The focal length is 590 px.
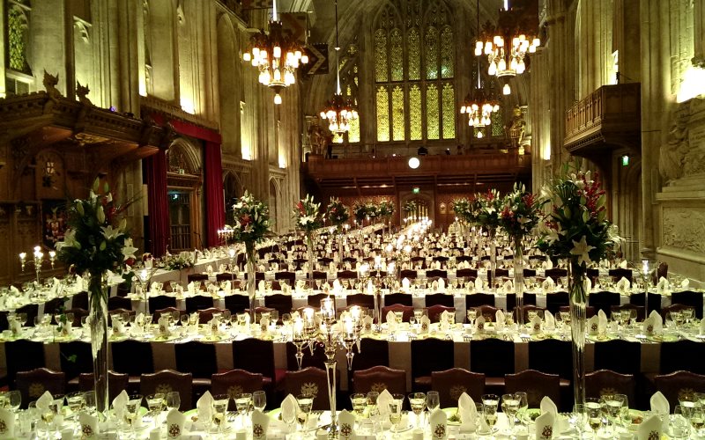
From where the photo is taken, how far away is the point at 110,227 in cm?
468

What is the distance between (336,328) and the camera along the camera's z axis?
5418mm

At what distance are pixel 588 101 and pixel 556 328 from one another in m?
10.7

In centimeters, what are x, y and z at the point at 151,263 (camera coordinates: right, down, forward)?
(-424, 92, 1246)

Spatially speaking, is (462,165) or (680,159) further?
(462,165)

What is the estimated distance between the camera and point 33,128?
11258mm

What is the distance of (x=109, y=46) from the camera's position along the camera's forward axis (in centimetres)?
1594

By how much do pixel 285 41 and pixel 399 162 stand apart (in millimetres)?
19164

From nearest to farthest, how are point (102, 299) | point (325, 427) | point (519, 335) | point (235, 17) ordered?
point (325, 427) → point (102, 299) → point (519, 335) → point (235, 17)

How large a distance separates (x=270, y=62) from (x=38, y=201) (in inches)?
240

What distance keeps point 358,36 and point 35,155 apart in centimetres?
2895

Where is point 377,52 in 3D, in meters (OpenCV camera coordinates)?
(1.65, -11.04, 38.91)

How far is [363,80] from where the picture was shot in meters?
38.6

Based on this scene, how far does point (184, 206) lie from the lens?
2128 centimetres

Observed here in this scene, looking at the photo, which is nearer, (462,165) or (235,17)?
(235,17)

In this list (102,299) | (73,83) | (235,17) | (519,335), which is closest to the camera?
(102,299)

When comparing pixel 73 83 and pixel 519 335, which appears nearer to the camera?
pixel 519 335

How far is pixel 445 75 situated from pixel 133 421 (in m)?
37.2

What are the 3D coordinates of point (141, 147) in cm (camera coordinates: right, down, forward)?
(-543, -187, 1521)

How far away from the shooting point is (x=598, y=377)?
485 cm

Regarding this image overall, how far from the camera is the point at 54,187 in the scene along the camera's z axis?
44.6 ft

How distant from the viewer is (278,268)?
14078 millimetres

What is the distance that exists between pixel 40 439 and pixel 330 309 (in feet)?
6.88
